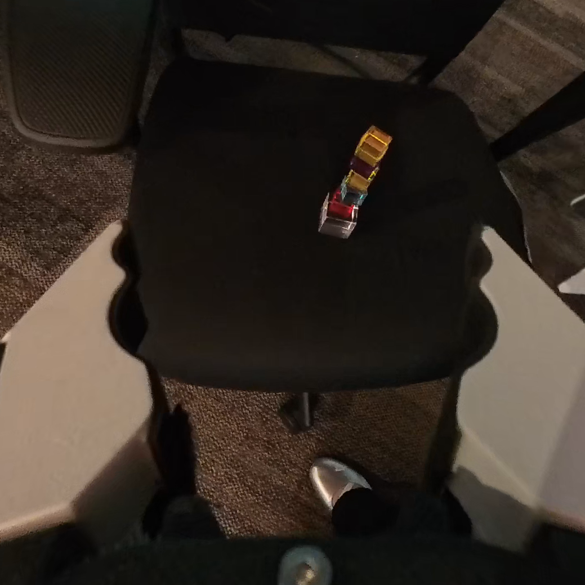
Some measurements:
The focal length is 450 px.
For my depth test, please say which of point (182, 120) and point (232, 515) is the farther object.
Point (232, 515)

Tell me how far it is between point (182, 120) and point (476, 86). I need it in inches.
Approximately 45.0 inches

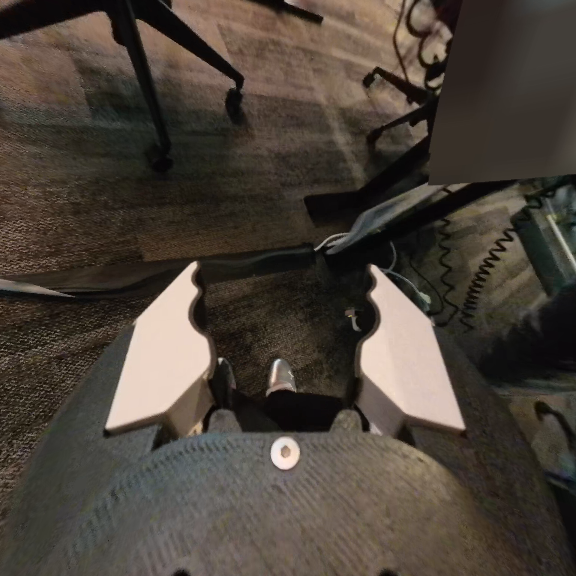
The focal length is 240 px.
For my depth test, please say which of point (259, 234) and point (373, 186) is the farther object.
Point (373, 186)

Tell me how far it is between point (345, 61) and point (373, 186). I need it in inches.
Approximately 34.7 inches

